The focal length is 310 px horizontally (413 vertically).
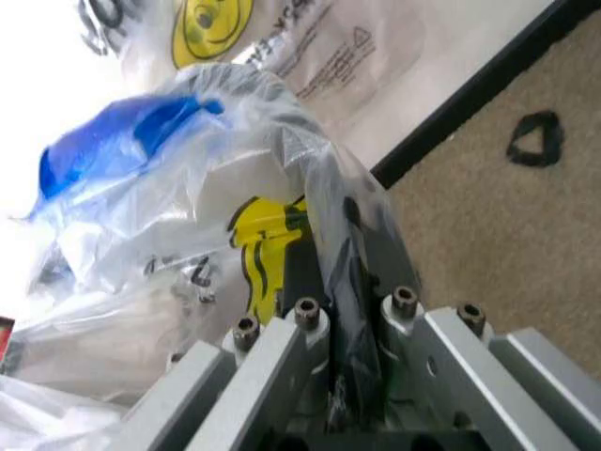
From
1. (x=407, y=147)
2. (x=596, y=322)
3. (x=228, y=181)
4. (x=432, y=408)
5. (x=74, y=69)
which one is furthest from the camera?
(x=407, y=147)

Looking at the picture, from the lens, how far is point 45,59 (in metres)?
0.37

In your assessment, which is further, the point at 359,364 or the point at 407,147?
the point at 407,147

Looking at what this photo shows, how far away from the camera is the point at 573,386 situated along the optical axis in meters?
0.06

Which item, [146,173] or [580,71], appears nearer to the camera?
[146,173]

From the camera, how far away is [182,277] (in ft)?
0.47

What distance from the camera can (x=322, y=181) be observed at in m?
0.11

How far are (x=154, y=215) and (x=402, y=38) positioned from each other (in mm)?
285

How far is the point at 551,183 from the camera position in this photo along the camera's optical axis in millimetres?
381

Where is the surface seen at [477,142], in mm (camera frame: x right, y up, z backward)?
(278, 100, -465)

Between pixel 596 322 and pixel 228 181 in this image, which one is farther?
pixel 596 322

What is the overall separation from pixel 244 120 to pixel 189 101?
0.095ft

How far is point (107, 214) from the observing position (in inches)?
5.57

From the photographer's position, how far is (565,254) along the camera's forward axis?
1.154 ft

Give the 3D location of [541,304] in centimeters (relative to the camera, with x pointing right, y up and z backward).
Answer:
(28.8, -6.7, -35.4)

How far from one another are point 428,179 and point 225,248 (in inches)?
17.95

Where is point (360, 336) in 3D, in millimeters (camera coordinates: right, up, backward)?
(18, -23, -88)

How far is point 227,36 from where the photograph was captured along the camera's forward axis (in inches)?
13.21

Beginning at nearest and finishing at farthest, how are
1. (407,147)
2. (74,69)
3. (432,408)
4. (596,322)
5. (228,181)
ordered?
(432,408), (228,181), (596,322), (74,69), (407,147)

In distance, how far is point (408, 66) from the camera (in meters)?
0.33

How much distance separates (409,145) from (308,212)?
447 millimetres

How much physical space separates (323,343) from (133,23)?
0.35m

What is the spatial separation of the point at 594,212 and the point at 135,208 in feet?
1.52
